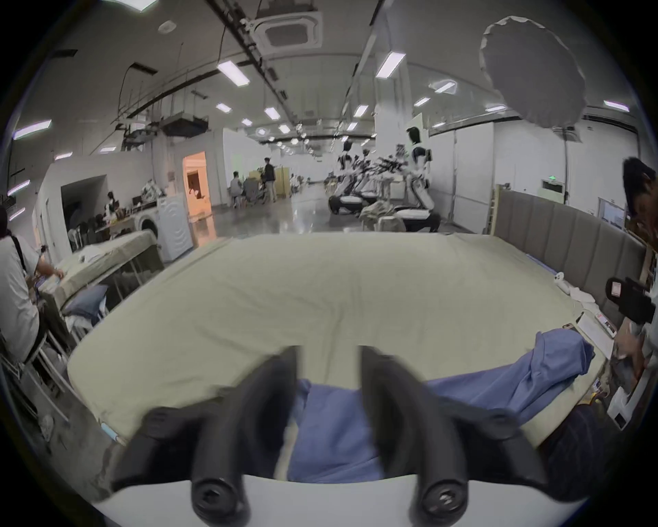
sensor-to-surface at (330, 297) distance: 52.1 cm.
real distance the surface at (231, 244) to the surface at (251, 314): 70.2 cm.
range the surface at (212, 324) to the surface at (181, 212): 264.1 cm.
depth of the surface at (181, 212): 216.3 cm.
depth diff the surface at (416, 172) - the surface at (212, 324): 178.9 cm.
